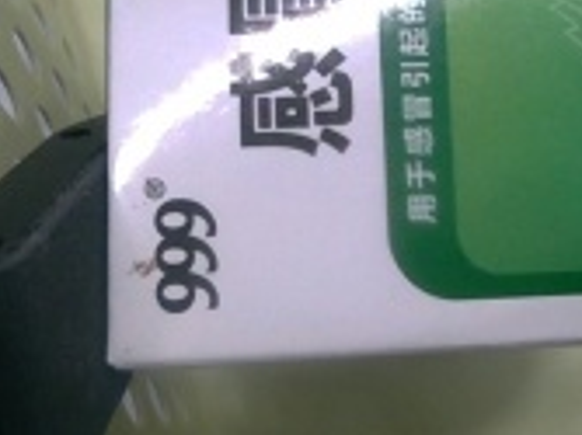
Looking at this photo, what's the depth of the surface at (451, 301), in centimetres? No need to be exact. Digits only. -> 7
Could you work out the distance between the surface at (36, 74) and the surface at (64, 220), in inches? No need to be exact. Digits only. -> 3
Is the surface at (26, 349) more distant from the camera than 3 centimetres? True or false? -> true
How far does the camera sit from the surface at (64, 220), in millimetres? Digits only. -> 72
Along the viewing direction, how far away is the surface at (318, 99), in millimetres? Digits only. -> 75
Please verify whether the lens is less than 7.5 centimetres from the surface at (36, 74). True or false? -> false
